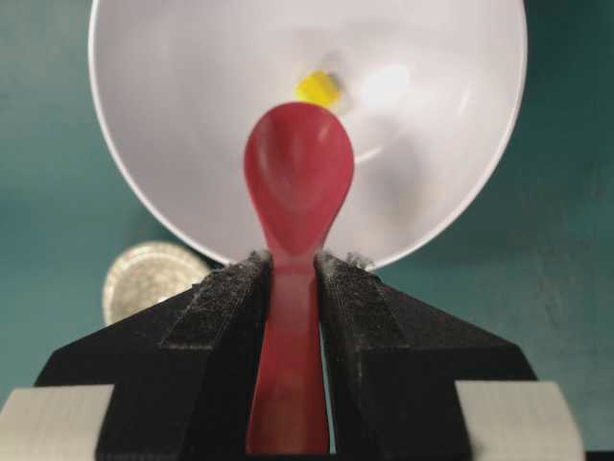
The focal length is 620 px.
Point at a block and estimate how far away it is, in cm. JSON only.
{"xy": [317, 88], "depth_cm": 24.1}
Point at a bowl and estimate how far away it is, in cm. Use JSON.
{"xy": [193, 115], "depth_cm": 24.9}
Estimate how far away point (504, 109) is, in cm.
20.5
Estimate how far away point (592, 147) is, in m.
0.259
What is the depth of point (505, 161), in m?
0.268
